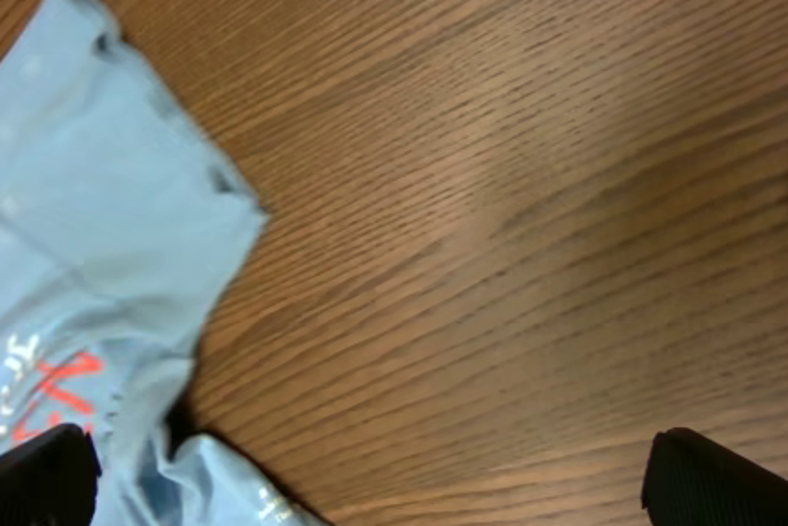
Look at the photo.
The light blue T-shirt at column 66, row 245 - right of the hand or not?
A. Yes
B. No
B.

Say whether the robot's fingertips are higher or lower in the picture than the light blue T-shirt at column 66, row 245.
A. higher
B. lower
B.

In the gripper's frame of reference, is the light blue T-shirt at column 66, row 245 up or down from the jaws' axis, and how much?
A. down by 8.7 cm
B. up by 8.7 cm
A.

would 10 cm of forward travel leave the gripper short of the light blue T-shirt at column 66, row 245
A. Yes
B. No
A.

